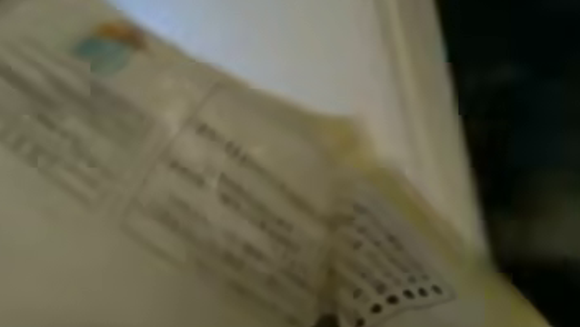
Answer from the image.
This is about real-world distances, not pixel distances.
Measured point to point, the point at column 265, row 82 and the point at column 286, row 48 are 3 centimeters apart.
Looking through the camera, the point at column 306, row 25 is about 39 centimeters away.
The distance from the camera to the point at column 314, row 58 comes out to 39 centimeters.
